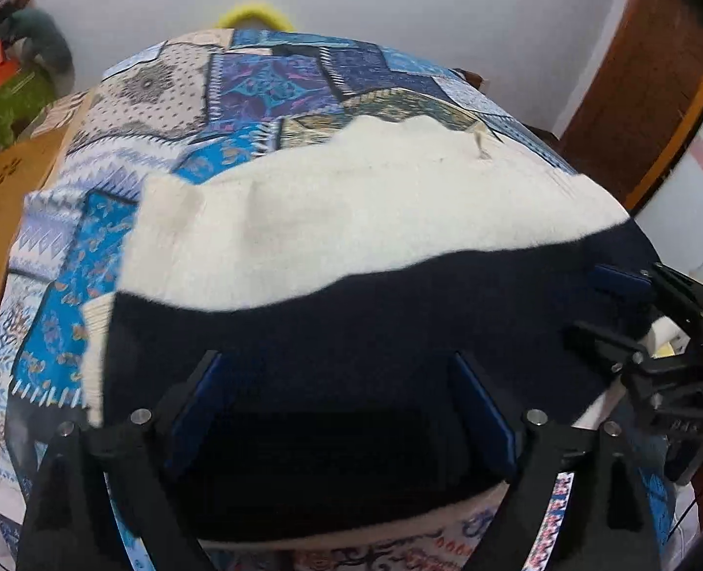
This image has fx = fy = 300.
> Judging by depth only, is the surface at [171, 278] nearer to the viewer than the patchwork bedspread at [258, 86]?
yes
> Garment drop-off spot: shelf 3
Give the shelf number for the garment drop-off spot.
Shelf 3
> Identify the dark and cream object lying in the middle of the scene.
It is a knitted piece of clothing, apparently a sweater.
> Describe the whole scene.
A black and cream knitted garment is spread over a patchwork cover with blue, white and tan patterns. Black gripper fingers reach in from the bottom, and another black gripper is visible at the right. A pale wall and some brown wood are in the background.
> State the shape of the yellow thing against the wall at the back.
A curved arch
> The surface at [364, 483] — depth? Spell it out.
nine centimetres
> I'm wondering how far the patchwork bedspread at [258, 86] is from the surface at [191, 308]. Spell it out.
thirty-eight centimetres
